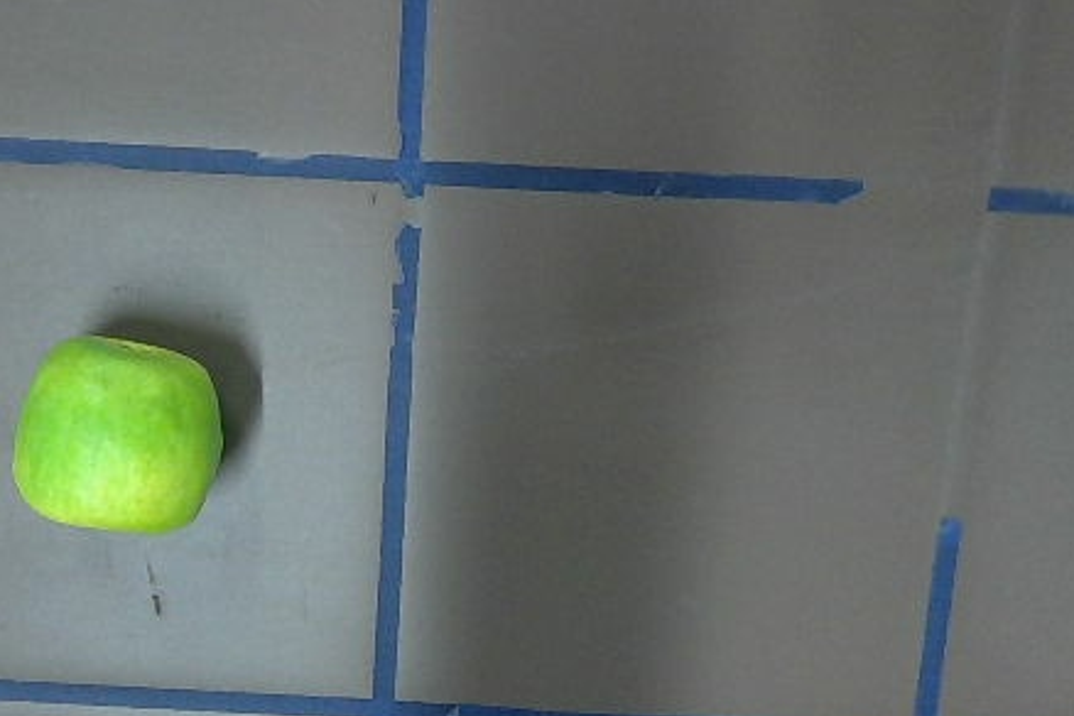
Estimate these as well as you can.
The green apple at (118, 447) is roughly 7.6 cm across.
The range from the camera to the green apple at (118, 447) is 42.0 cm.
